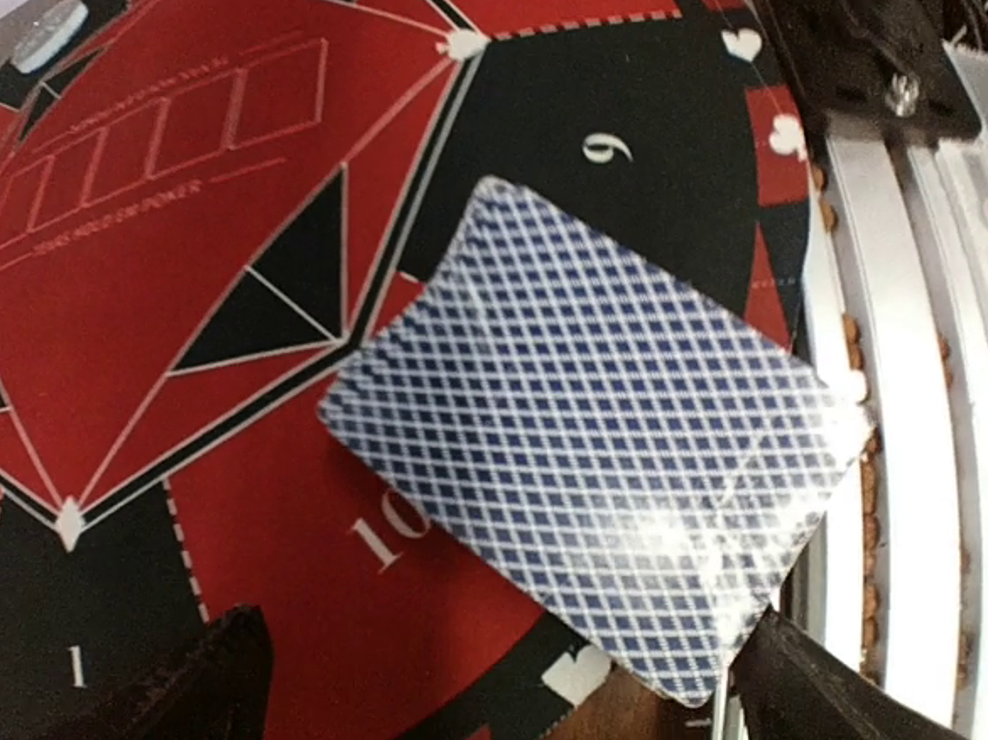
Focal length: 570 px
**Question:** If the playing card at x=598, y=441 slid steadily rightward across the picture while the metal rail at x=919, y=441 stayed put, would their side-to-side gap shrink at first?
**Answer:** yes

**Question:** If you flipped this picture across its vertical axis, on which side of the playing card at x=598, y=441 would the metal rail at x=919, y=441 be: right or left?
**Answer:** left

